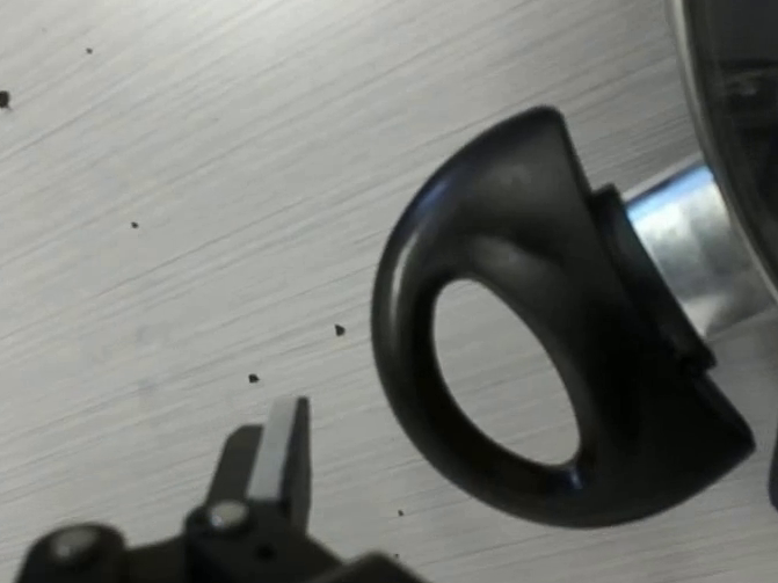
* **the handle_width:** 5.9cm
